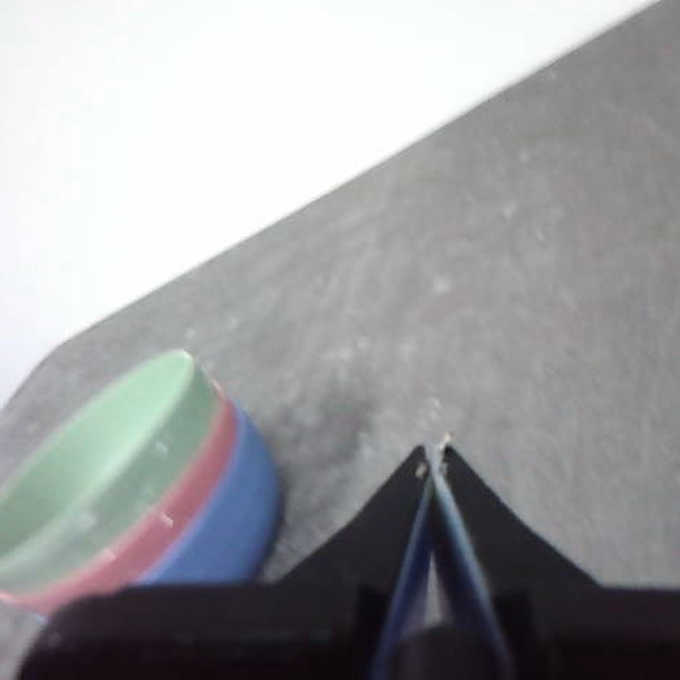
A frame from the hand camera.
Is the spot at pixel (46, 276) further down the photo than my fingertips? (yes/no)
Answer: No.
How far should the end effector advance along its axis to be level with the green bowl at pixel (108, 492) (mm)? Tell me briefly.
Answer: Estimated 129 mm.
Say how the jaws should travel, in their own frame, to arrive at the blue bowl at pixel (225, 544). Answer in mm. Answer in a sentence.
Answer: Shift 108 mm to the left, 150 mm down and 158 mm forward.
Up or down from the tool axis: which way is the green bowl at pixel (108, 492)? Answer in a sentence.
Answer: It's down.
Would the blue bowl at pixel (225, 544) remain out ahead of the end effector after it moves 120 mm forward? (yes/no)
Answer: Yes.
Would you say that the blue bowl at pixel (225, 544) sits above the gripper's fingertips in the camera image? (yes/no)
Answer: No.
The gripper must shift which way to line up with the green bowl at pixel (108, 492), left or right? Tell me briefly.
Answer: Left!
